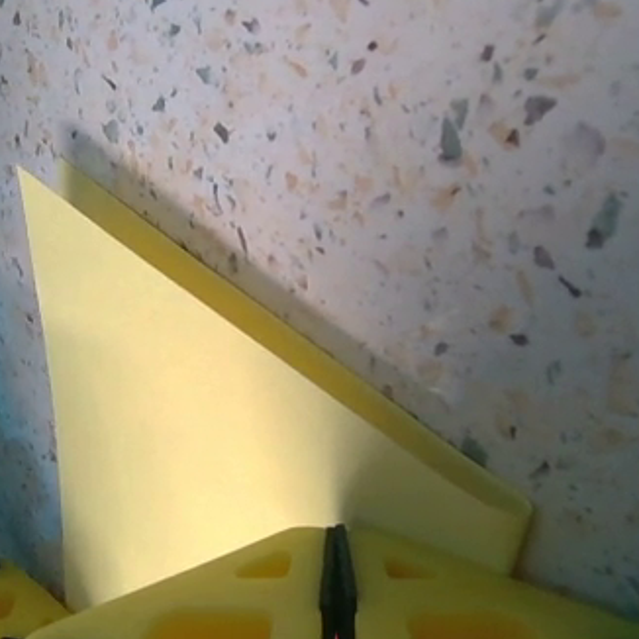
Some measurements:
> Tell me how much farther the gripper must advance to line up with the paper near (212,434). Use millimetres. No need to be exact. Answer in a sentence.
Moving straight along its axis, the tool tip reaches the level of the paper after 24 millimetres.
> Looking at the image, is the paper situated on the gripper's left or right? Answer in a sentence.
From the hand's current position, the paper is to the left.
